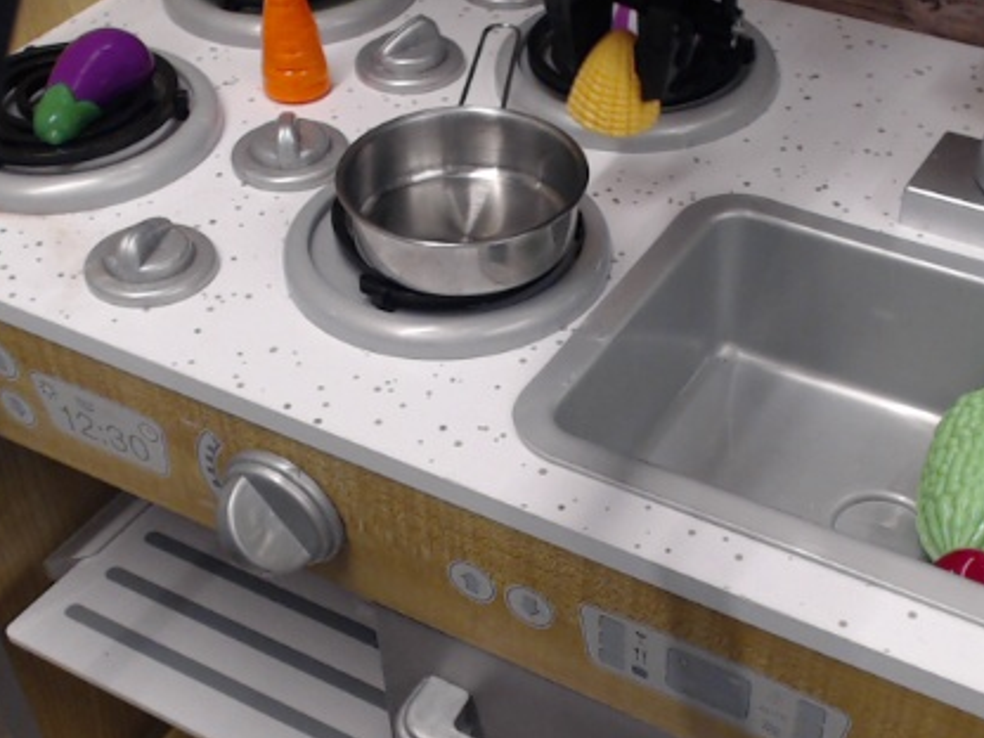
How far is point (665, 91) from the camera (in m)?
0.589
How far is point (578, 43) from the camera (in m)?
0.595
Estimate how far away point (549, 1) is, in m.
0.577
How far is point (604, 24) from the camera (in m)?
0.610
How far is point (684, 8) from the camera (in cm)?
55.2
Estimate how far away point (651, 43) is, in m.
0.567
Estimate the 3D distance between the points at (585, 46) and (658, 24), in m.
0.055
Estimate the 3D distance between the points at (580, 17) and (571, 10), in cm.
1.1
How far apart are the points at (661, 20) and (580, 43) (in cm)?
5.4
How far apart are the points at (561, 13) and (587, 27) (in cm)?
2.1
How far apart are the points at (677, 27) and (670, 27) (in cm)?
0.3
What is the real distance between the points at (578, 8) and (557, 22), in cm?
1.1
